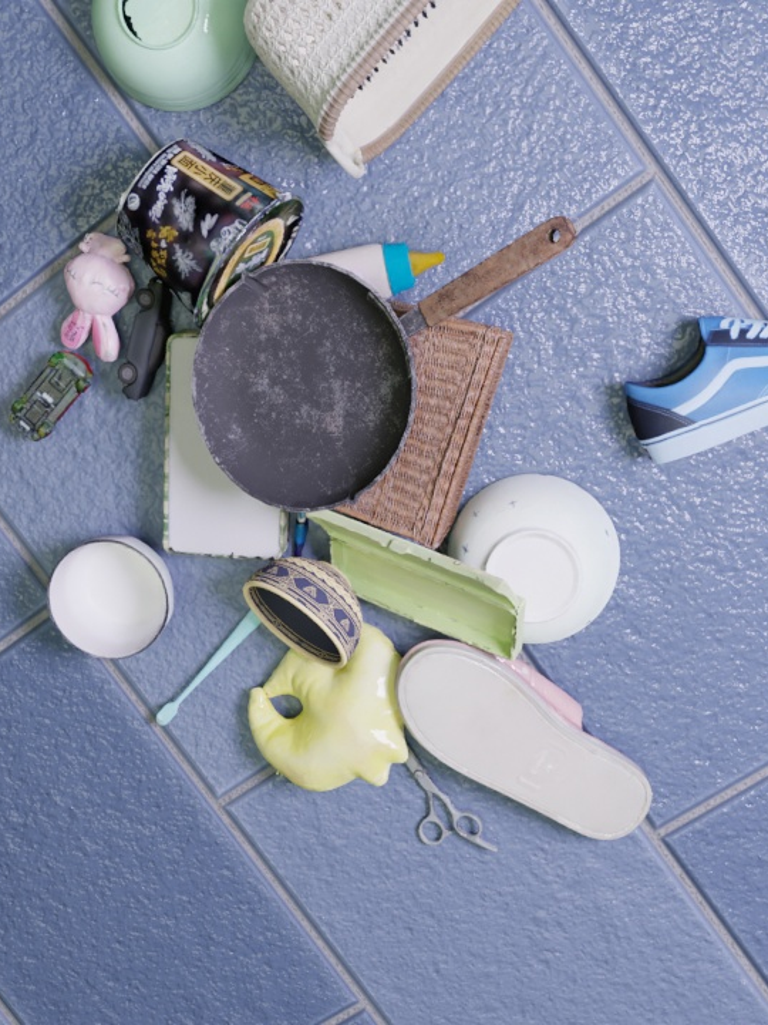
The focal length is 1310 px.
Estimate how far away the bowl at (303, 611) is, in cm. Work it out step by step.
Edges: (255, 571), (353, 653)
Real size ≈ 11.3 cm
Size in pixels = √((353 - 255)² + (653 - 571)²) = 128 px
Distance from the camera = focal length · real size / size in pixels = 1310 · 11.3 / 128 = 115.6 cm
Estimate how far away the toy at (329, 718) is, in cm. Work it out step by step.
Edges: (368, 623), (368, 783)
Real size ≈ 14.7 cm
Size in pixels = 783 - 623 = 160 px
Distance from the camera = focal length · real size / size in pixels = 1310 · 14.7 / 160 = 120.4 cm
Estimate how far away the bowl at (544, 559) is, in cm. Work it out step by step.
Edges: (485, 486), (595, 618)
Real size ≈ 15.1 cm
Size in pixels = √((595 - 485)² + (618 - 486)²) = 172 px
Distance from the camera = focal length · real size / size in pixels = 1310 · 15.1 / 172 = 115.0 cm
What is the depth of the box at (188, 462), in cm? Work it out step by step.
Edges: (194, 332), (188, 554)
Real size ≈ 20.0 cm
Size in pixels = √((194 - 188)² + (554 - 332)²) = 222 px
Distance from the camera = focal length · real size / size in pixels = 1310 · 20.0 / 222 = 118.0 cm
